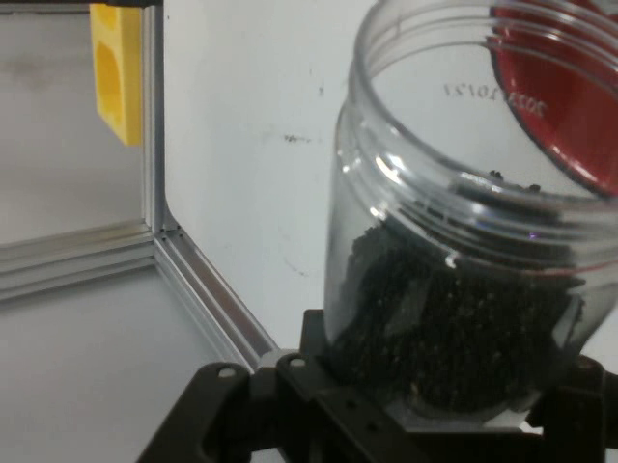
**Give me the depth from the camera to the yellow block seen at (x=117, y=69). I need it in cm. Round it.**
Approximately 90 centimetres.

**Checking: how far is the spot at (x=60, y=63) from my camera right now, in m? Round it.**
I'd say 1.64 metres.

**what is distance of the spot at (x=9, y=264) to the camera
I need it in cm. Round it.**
That's 83 centimetres.

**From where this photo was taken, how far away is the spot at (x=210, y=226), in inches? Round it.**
26 inches from the camera.

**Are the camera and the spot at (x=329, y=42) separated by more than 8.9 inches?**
Yes.

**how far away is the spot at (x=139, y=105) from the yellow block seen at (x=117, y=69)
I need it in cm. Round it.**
It comes to 8 centimetres.

